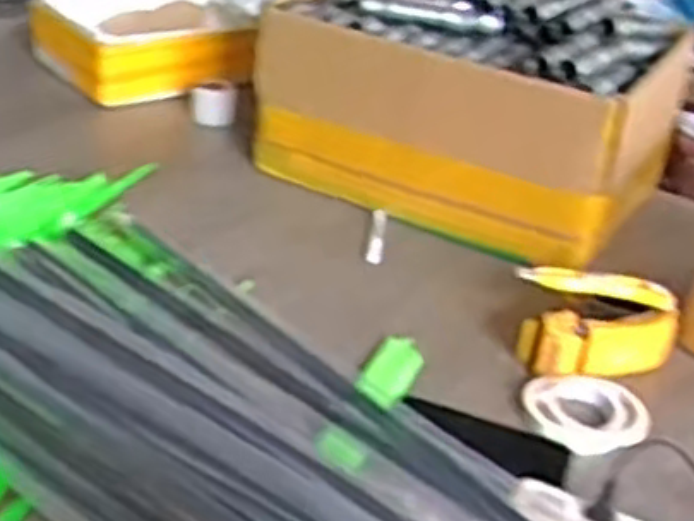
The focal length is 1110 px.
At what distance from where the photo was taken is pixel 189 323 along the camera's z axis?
1061mm

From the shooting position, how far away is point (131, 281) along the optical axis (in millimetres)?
1115

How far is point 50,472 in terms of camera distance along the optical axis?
875mm

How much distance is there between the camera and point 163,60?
148.4 centimetres

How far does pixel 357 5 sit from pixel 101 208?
1.237ft

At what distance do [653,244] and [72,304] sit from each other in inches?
26.72

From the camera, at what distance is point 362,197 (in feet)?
4.320

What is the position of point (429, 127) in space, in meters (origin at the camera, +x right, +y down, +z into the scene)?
(0.094, -0.152, 1.264)

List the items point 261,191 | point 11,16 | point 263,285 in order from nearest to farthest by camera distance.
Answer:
point 263,285 → point 261,191 → point 11,16

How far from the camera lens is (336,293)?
1.180 m

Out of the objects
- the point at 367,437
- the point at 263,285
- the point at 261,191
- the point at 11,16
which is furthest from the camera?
the point at 11,16

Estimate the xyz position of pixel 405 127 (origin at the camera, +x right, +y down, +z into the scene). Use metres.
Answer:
(0.067, -0.153, 1.279)

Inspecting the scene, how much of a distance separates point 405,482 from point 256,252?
0.456 meters

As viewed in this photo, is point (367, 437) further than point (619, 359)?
No

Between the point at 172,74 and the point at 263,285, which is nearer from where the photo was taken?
the point at 263,285

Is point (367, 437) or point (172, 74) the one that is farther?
point (172, 74)

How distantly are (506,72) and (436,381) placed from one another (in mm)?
339

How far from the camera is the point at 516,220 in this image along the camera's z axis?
1216mm

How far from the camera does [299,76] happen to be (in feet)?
4.296

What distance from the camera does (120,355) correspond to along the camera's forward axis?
965mm

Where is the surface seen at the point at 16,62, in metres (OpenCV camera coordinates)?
(-0.485, -0.290, 1.629)

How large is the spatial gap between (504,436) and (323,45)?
1.671 feet

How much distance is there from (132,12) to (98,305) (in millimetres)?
746
